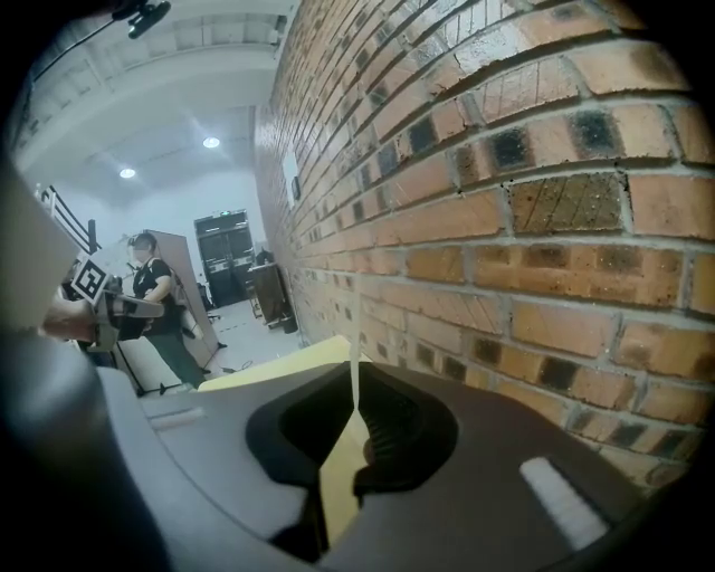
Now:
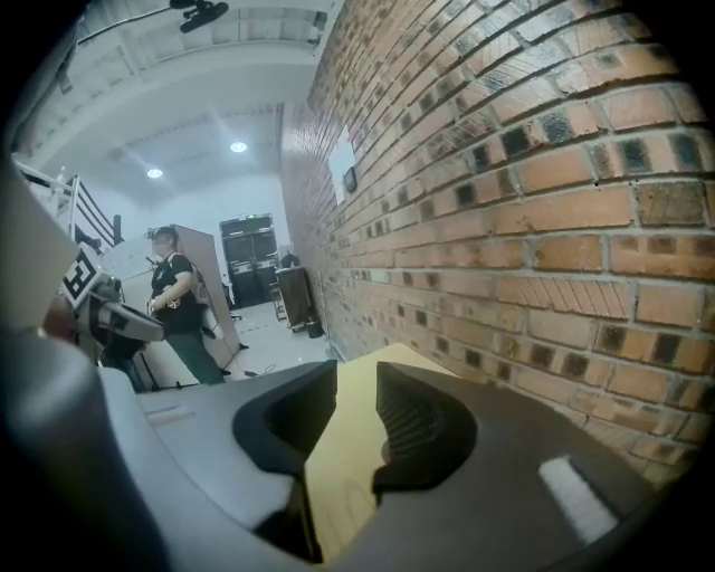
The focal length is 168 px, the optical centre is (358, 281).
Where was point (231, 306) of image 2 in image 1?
[209, 306]
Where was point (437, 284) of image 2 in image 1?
[352, 286]
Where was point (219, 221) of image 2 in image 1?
[194, 219]
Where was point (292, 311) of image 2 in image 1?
[266, 308]
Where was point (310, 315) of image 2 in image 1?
[284, 311]
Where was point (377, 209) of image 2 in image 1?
[312, 217]
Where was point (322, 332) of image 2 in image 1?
[296, 327]
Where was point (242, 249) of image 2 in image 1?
[218, 247]
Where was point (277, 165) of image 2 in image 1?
[251, 160]
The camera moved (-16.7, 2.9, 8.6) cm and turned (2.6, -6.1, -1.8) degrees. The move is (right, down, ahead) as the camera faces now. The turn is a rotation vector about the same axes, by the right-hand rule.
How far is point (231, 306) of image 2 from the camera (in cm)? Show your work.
Match in image 1: (209, 306)
Lens distortion: too large to triangulate
Estimated depth ≈ 436.1 cm
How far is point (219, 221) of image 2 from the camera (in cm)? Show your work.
Match in image 1: (194, 219)
Lens distortion: too large to triangulate
Estimated depth ≈ 404.4 cm
